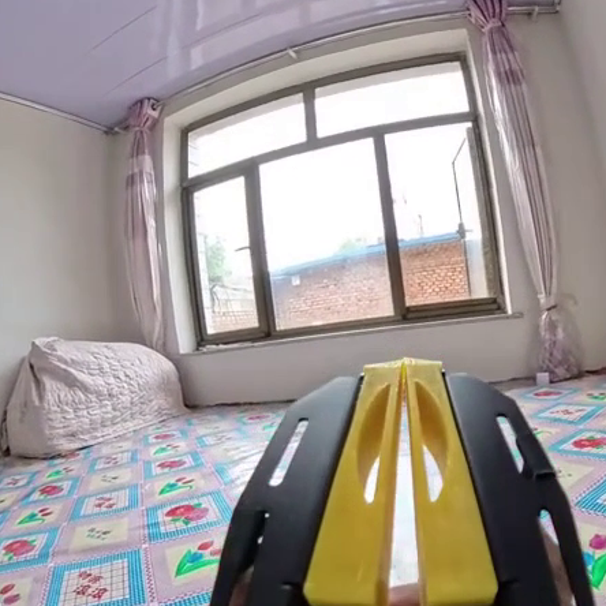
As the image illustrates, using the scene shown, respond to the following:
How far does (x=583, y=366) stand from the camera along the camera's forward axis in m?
1.755

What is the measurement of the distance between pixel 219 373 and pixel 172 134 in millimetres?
1912

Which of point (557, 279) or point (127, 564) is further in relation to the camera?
point (557, 279)

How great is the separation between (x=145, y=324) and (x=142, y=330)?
5.3 cm

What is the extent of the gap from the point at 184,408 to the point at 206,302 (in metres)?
0.797

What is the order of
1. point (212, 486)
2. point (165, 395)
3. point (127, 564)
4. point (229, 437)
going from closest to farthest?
1. point (127, 564)
2. point (212, 486)
3. point (229, 437)
4. point (165, 395)

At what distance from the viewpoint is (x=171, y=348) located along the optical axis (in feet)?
9.088

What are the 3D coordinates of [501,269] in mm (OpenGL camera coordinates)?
(1150, 234, -2084)

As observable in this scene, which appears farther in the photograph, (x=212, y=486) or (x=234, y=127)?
(x=234, y=127)

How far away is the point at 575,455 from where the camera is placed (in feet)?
2.805

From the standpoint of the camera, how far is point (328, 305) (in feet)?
8.471

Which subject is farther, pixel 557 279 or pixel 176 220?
pixel 176 220

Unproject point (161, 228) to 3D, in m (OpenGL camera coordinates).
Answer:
(-1.053, 0.561, -2.844)

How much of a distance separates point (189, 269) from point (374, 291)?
4.695 feet

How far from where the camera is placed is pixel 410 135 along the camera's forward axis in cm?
244.0

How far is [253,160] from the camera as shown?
2.817 m

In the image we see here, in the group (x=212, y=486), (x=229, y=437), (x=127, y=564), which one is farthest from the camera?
(x=229, y=437)

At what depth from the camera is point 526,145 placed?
186.0cm

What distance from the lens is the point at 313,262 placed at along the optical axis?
8.643ft

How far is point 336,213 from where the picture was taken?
2.587m

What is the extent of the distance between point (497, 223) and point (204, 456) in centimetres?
201.7

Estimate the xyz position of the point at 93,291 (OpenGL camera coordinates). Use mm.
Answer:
(-1551, 133, -2732)

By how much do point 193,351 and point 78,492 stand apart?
1597 millimetres
